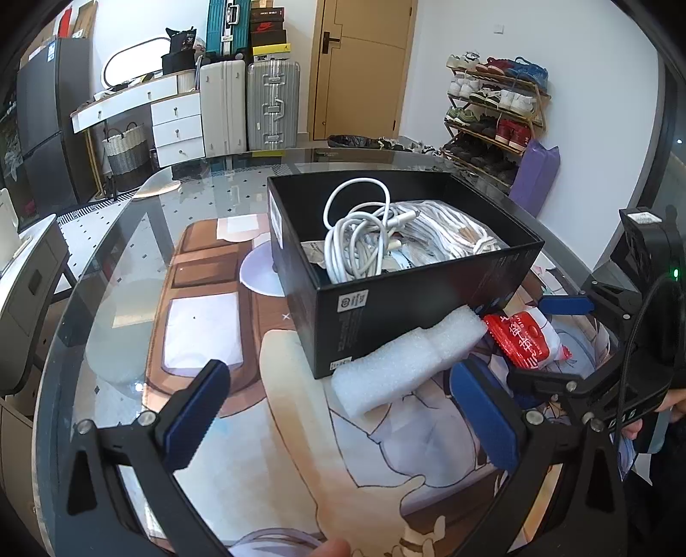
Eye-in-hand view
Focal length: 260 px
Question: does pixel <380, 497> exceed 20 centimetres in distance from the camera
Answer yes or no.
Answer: no

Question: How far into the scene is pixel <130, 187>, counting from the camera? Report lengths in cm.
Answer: 131.4

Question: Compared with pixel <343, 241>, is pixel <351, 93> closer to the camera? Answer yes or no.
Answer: no

